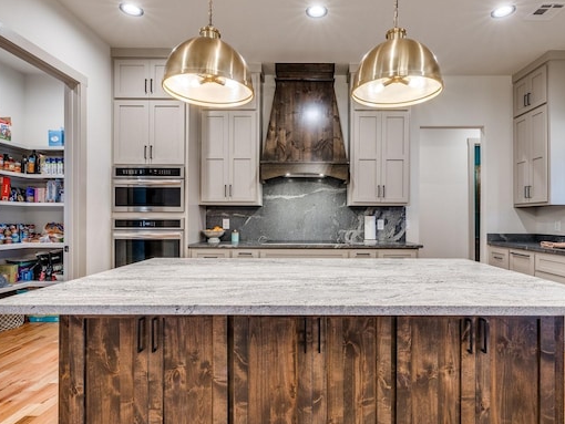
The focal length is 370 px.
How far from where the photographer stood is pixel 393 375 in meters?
1.45

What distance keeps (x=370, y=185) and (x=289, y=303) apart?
10.2 ft

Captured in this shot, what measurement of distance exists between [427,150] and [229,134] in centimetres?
309

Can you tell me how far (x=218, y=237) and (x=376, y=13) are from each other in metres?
2.78

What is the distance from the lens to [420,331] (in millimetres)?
1454

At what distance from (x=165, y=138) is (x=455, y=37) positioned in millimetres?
3058

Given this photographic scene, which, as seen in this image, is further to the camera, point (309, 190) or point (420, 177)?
point (420, 177)

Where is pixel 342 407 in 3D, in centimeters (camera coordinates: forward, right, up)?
(146, 24, -79)

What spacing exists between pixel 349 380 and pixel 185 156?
305 centimetres

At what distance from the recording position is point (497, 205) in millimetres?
4408

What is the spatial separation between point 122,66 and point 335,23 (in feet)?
7.33

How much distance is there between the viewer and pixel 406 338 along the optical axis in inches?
57.1

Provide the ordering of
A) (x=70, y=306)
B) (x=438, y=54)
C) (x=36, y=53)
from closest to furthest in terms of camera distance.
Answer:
(x=70, y=306) < (x=36, y=53) < (x=438, y=54)

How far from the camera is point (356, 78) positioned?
1.77m

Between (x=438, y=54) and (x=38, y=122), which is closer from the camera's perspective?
(x=438, y=54)

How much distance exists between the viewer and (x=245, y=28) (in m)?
3.52

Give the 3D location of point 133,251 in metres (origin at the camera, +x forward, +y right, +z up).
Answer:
(3.96, -1.53, -0.42)

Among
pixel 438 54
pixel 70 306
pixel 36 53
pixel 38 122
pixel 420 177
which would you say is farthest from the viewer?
pixel 420 177

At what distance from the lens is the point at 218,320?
1.50 meters

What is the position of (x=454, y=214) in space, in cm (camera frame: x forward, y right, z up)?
(552, 263, -4)

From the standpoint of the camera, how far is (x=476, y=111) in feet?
14.6

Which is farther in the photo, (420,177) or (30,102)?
(420,177)

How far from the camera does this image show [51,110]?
472 cm
